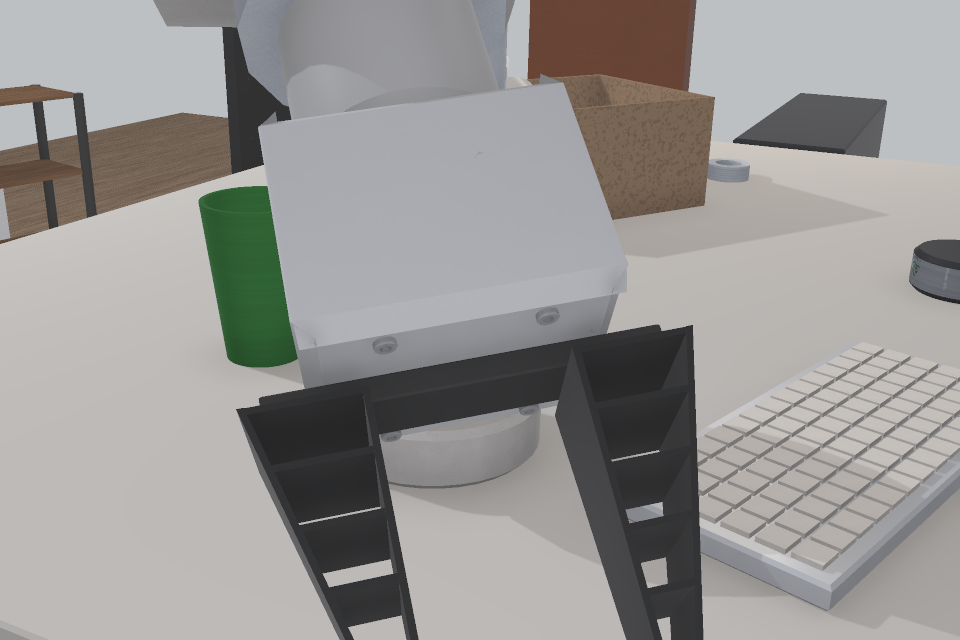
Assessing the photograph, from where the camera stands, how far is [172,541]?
519mm

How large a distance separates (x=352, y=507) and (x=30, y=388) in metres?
0.526

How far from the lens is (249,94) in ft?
8.598

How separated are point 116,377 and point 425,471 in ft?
0.851

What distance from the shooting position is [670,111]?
43.35 inches

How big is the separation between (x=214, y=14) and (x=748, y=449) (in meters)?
0.393

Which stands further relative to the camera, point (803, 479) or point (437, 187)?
point (803, 479)

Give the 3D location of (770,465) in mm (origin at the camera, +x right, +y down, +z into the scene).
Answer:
(158, 79, 569)

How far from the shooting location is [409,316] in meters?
0.209

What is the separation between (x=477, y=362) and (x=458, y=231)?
0.029m

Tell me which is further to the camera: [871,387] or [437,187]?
[871,387]

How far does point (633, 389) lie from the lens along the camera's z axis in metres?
0.242

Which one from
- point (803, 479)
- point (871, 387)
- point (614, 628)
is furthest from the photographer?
point (871, 387)

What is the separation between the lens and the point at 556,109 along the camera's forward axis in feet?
0.769

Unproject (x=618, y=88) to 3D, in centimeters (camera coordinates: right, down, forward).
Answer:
(16.6, -27.7, 125.3)

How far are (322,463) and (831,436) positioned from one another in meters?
0.463

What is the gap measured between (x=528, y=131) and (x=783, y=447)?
410 millimetres

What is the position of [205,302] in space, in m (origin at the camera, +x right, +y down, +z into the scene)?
(-0.221, -0.014, 0.844)

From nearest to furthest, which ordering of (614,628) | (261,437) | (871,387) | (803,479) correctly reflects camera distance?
(261,437) < (614,628) < (803,479) < (871,387)

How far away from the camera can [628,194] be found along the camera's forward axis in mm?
1106

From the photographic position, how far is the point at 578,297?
214 mm

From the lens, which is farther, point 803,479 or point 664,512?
point 803,479

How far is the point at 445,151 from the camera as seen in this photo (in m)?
0.227
